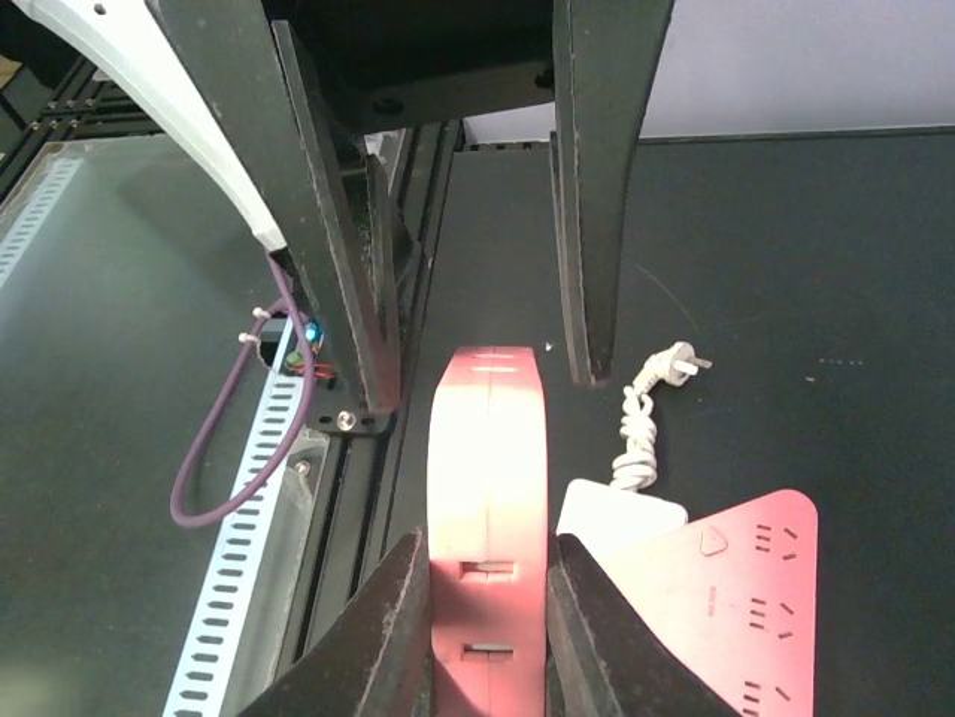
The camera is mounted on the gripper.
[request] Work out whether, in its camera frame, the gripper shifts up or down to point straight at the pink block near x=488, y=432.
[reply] Camera frame says up.
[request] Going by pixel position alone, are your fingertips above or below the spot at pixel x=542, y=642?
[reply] The fingertips appear above the spot at pixel x=542, y=642 in the picture.
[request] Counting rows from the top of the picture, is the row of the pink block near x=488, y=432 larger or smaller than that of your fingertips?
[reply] The row number is smaller for the pink block near x=488, y=432.
